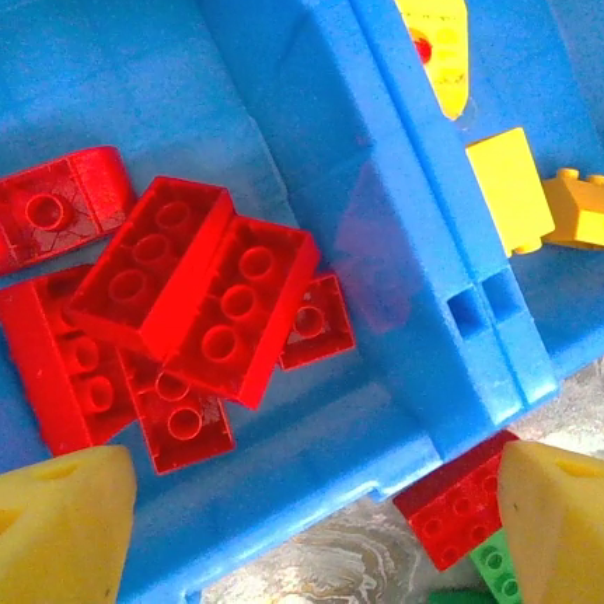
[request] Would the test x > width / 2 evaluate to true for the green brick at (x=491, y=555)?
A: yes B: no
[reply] A: yes
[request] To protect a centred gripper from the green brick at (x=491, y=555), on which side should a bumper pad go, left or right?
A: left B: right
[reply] B: right
